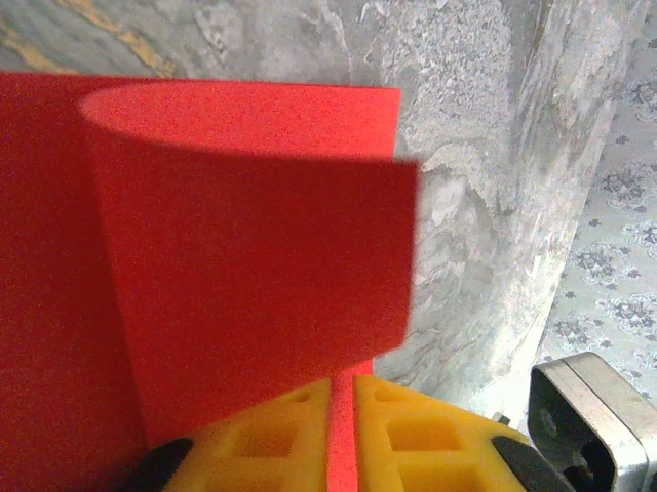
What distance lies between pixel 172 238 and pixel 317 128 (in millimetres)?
31

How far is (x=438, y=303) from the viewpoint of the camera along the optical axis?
0.512 feet

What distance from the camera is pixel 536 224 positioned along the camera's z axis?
0.272 metres

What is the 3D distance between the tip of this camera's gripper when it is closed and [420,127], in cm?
6.9

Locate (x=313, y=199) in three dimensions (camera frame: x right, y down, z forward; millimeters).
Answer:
(-3, -8, 68)

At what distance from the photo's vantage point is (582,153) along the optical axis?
345mm

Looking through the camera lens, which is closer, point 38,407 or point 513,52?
point 38,407

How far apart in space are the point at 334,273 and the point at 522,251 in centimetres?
22.1

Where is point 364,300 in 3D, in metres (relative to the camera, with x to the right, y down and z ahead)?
(0.007, 0.012, 0.090)

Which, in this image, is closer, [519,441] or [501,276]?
[519,441]

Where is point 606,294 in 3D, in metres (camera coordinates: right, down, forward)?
(0.401, 0.071, 0.586)

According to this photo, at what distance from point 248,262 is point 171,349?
0.016m

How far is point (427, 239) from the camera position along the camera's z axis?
127 mm

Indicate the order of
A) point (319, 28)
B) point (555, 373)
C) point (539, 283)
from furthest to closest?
point (539, 283) > point (555, 373) > point (319, 28)

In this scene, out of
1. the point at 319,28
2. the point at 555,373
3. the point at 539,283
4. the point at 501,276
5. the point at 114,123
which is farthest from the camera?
the point at 539,283

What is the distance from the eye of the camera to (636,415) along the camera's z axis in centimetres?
11.9

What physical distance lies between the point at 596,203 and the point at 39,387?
664mm

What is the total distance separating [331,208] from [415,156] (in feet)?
0.140

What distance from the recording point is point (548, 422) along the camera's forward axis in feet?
0.472

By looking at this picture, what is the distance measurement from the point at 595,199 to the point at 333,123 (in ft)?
2.030

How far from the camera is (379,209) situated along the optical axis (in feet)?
0.275

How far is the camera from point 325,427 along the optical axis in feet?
0.226

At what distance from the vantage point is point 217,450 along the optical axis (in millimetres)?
61

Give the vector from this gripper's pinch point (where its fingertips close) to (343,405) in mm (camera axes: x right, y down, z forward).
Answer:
(1, 7, 12)

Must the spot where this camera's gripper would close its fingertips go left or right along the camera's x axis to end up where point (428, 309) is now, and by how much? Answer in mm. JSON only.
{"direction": "right", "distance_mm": 34}

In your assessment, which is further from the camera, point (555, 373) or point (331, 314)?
point (555, 373)

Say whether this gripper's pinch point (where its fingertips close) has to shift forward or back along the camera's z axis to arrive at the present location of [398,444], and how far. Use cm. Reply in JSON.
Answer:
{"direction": "back", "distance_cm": 2.3}
